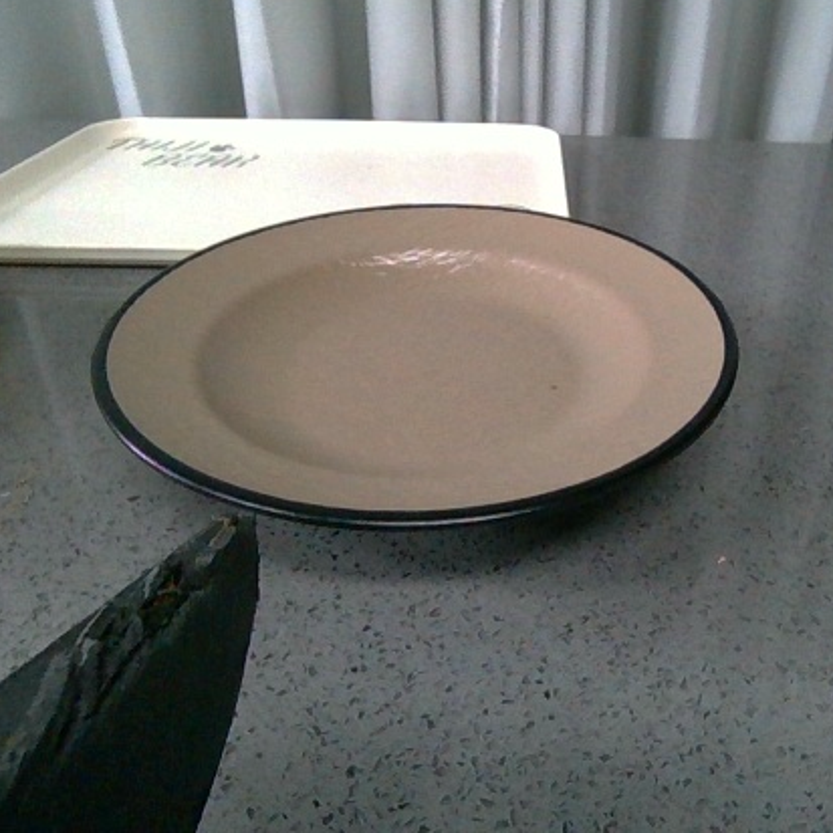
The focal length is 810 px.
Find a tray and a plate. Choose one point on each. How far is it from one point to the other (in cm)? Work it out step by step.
Tray: pixel (279, 188), depth ~ 56.3 cm
Plate: pixel (410, 362), depth ~ 32.6 cm
Gap in the image plane ~ 17.0 cm
Depth gap = 56.3 - 32.6 = 23.7 cm
Distance = sqrt(gap in the image plane**2 + depth gap**2) = sqrt(17.0**2 + 23.7**2) = 29.2 cm
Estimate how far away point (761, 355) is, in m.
0.37
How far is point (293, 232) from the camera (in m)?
0.36
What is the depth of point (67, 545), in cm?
26.0
